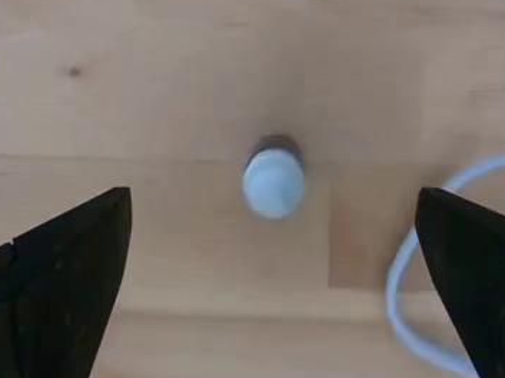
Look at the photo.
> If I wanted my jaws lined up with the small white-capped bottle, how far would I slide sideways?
0.5 centimeters right.
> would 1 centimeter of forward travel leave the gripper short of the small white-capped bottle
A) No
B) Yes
B)
